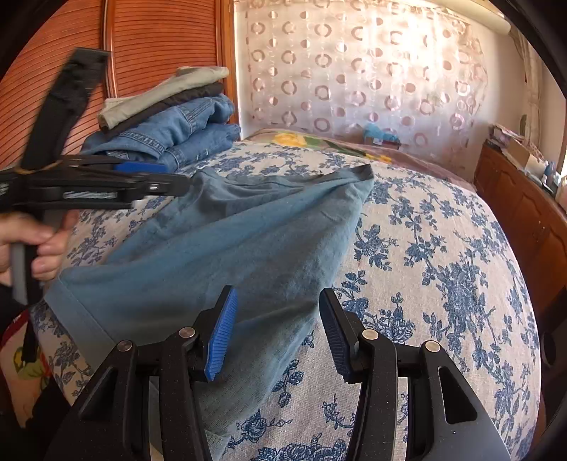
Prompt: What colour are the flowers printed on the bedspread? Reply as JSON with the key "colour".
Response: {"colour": "blue"}

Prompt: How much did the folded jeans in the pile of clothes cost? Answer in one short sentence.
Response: I can't tell from the photo what the jeans cost.

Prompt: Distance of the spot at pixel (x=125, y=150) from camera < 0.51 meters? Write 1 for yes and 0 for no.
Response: 1

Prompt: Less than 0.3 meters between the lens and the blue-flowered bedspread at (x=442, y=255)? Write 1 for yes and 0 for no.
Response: 1

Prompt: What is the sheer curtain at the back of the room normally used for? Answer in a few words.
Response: Covering a window

